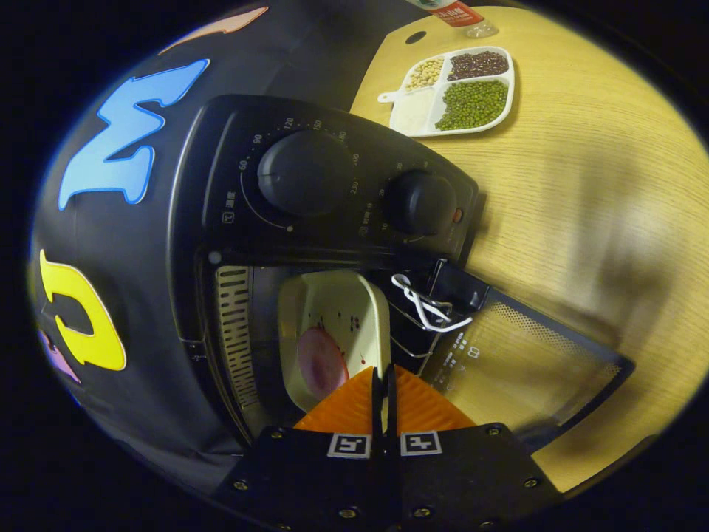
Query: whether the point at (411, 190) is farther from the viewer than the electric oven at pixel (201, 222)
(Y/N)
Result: Y
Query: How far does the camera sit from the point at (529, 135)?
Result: 11.3 cm
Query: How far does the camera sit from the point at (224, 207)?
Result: 7.7 cm
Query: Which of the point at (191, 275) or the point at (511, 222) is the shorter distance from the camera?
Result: the point at (191, 275)
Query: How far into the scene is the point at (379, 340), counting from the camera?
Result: 12.8 cm
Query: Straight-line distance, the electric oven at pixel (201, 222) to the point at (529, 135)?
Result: 21.1 cm
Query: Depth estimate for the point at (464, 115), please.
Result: 14.9 cm
